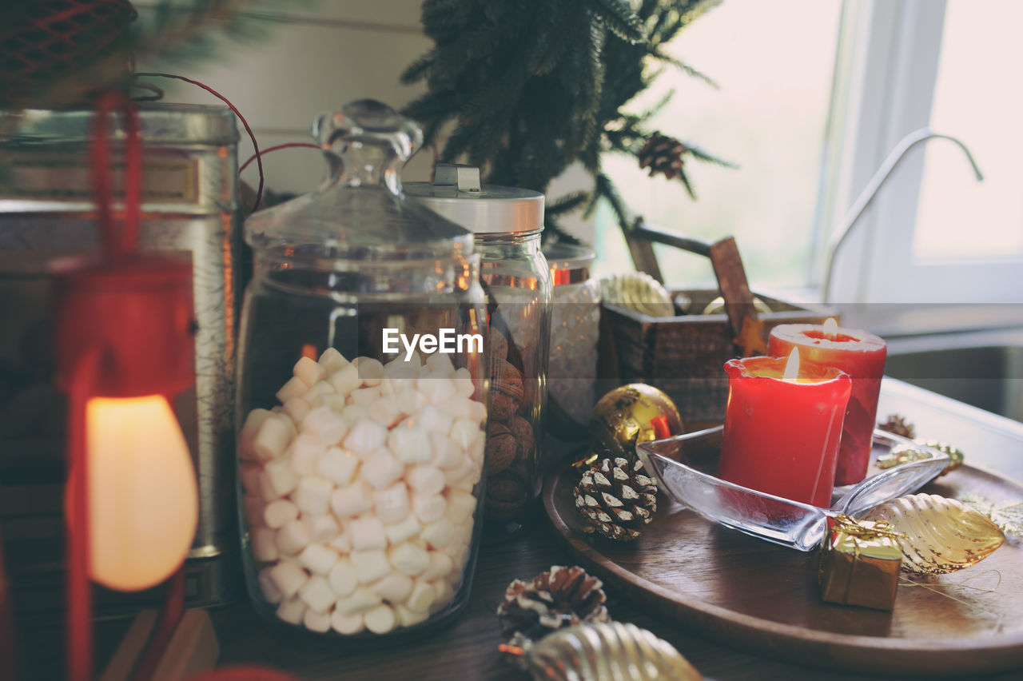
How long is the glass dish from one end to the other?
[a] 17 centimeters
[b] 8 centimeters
[a]
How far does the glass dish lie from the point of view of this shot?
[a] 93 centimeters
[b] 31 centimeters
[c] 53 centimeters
[c]
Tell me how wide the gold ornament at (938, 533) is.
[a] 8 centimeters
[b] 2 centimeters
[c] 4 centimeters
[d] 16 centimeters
[c]
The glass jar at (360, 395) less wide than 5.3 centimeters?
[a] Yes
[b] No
[b]
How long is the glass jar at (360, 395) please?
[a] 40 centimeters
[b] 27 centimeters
[b]
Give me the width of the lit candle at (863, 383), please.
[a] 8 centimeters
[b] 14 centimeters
[a]
